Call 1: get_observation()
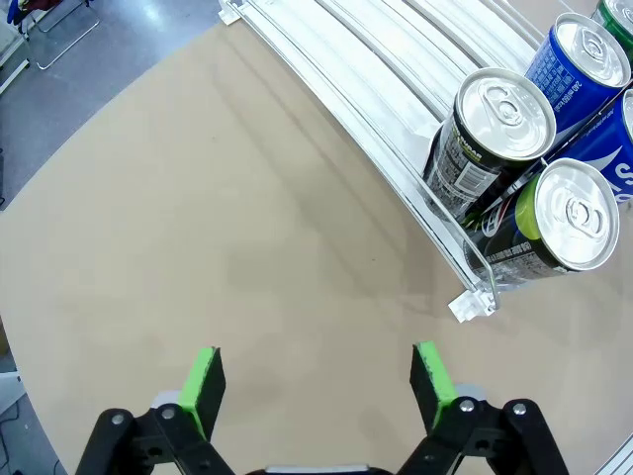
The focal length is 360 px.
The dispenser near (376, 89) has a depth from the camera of 28.2 centimeters.
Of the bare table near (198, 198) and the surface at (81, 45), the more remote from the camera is the surface at (81, 45).
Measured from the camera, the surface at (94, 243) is 29.5 centimeters away.
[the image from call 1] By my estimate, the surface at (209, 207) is 28.7 centimeters from the camera.
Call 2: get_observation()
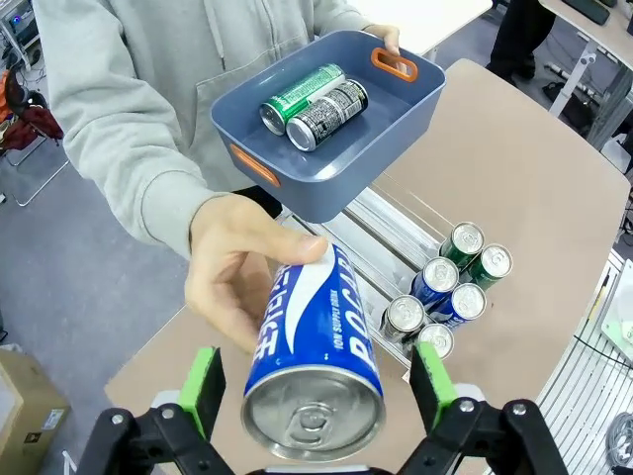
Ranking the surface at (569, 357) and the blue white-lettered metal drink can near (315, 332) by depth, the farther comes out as the surface at (569, 357).
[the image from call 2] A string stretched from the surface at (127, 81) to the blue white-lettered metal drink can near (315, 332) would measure 38.5 centimeters.
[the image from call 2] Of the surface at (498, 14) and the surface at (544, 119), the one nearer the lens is the surface at (544, 119).
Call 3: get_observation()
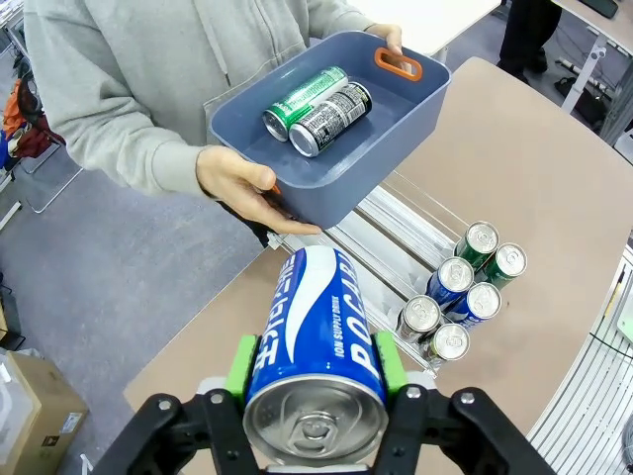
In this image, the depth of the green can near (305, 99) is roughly 46.0 centimeters.
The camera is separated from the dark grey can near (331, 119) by 45.1 centimeters.
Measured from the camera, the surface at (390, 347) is 12.9 centimeters away.
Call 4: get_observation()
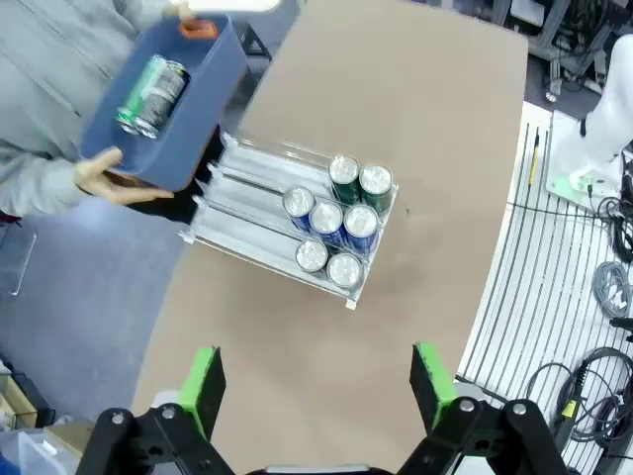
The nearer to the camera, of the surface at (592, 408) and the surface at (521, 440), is the surface at (521, 440).
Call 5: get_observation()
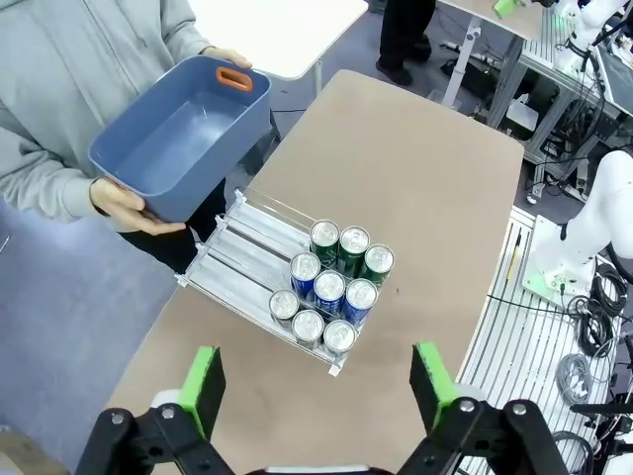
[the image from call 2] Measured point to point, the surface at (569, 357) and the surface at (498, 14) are 308.1 centimeters apart.
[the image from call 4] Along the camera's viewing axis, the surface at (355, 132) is 71.8 centimeters out.
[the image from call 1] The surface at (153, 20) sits 150.0 centimeters from the camera.
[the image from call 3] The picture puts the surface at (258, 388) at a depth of 10.3 centimeters.
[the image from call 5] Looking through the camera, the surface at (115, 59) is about 47.0 centimeters away.
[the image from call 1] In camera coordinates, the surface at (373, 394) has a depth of 24.6 centimeters.
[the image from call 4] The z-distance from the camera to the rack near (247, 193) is 72.0 centimeters.
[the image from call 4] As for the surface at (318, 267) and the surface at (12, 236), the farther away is the surface at (12, 236).
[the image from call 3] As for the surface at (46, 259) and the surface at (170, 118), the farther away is the surface at (46, 259).
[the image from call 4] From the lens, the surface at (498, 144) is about 66.7 centimeters away.
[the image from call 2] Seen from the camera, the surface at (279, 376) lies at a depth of 10.2 centimeters.
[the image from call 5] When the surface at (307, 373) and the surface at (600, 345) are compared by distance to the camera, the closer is the surface at (307, 373).
